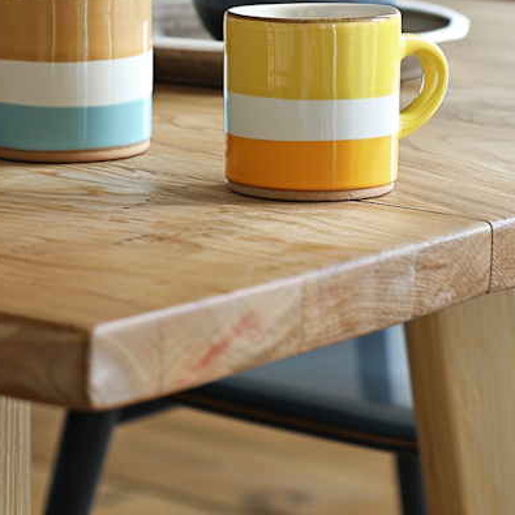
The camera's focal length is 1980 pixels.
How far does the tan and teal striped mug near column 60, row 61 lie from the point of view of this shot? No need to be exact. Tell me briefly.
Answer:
Roughly 0.88 m from the viewpoint.
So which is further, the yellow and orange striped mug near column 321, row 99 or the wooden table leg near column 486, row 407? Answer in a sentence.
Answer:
The wooden table leg is further.
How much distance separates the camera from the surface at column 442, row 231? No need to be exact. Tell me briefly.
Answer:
Somewhere near 0.79 m.
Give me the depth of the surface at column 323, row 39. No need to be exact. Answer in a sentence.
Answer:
I'd say 0.83 m.
